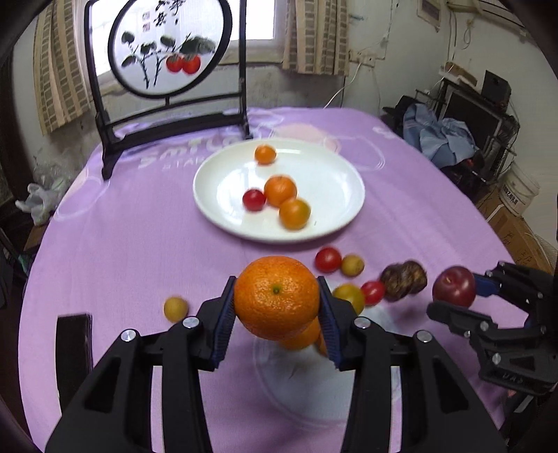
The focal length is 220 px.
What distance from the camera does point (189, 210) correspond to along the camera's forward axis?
29.8 centimetres

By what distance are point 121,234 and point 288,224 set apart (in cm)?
24.6

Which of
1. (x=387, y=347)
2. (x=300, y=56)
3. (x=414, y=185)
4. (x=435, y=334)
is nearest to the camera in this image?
(x=387, y=347)

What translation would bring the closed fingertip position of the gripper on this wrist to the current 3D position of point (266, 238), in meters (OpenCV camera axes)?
(-0.009, -0.025, 0.097)

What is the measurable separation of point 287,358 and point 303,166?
311 millimetres

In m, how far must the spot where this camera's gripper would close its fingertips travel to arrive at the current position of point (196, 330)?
0.07

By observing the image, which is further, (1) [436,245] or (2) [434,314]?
(1) [436,245]

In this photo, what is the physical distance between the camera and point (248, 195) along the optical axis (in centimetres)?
27.8

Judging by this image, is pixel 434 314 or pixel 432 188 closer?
pixel 434 314

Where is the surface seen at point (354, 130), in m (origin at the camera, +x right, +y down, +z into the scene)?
(0.210, -0.263, 0.499)

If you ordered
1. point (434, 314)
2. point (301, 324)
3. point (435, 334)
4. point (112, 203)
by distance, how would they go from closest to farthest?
point (301, 324)
point (434, 314)
point (435, 334)
point (112, 203)

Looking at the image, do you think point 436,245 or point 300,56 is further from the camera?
point 300,56

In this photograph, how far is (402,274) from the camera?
20.2cm

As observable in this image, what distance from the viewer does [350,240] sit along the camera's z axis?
0.903 feet

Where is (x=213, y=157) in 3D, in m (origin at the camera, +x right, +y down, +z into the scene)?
(-0.106, -0.123, 0.343)

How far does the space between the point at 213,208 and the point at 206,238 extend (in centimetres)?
4.4

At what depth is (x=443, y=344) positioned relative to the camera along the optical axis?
16.9 cm

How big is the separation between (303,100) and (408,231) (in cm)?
104.2

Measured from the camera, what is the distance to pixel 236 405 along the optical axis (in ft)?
0.47

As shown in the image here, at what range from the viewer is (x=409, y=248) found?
26.6 cm

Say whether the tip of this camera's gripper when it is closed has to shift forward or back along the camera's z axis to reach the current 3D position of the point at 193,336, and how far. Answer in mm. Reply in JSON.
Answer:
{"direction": "back", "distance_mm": 59}

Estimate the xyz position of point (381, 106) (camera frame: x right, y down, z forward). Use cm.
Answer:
(69.5, -81.0, 112.3)

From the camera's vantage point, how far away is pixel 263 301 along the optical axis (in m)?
0.09

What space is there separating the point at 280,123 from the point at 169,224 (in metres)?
0.39

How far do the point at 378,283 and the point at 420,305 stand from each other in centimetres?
7.6

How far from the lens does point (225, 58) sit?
76.6 centimetres

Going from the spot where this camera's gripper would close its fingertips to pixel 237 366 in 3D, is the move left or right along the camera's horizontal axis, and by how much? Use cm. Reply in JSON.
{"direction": "left", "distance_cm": 3.5}
